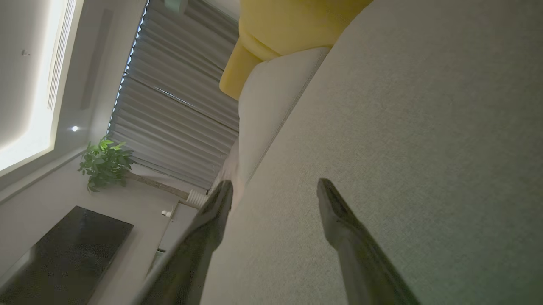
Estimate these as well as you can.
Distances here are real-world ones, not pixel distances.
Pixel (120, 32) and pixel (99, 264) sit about 3.16 m from each other.
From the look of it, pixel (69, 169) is 2.94 m from the camera.
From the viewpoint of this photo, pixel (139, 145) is 3.77 m away.
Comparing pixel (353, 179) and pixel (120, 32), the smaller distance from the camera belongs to pixel (353, 179).
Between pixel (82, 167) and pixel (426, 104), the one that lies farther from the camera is pixel (82, 167).
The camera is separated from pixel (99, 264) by 2.14 m.
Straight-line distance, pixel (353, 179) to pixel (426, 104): 0.09 m.
